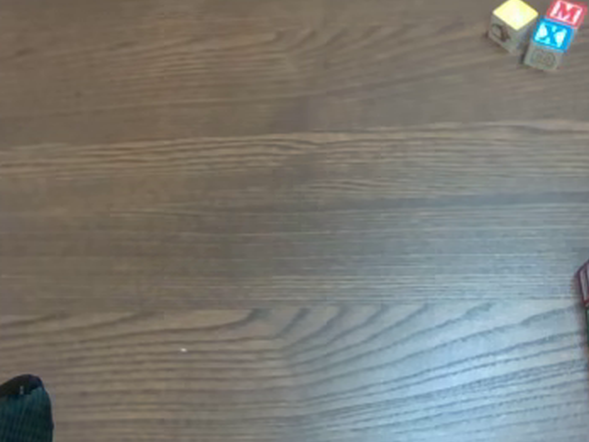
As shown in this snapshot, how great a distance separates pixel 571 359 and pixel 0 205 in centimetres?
48.6

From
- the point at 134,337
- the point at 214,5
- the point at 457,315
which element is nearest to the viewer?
the point at 457,315

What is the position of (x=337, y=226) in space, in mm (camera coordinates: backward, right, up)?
(-451, 36, -4)

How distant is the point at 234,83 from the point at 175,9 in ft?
0.401

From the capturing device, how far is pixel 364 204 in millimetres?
456

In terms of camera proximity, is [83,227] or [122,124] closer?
[83,227]

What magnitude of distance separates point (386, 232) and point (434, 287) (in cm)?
5.8

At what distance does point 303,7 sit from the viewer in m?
0.555

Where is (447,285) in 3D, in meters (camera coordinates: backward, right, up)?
(-0.419, 0.119, -0.050)

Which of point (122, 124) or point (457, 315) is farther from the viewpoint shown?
point (122, 124)

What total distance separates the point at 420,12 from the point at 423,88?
94mm

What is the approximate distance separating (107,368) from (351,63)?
0.339 meters

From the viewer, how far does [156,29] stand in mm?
566

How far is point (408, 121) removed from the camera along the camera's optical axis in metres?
0.484

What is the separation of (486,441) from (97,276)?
0.323m

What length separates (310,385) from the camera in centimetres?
40.2

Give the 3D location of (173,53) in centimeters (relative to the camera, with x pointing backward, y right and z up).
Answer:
(-55.0, -11.9, 16.6)

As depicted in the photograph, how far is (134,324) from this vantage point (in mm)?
439

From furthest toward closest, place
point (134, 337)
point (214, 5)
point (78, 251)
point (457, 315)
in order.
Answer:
point (214, 5), point (78, 251), point (134, 337), point (457, 315)

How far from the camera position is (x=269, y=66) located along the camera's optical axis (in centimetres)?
52.9

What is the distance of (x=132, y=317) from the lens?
17.37 inches

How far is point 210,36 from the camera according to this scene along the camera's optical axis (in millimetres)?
553

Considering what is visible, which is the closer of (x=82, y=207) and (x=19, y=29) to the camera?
(x=82, y=207)
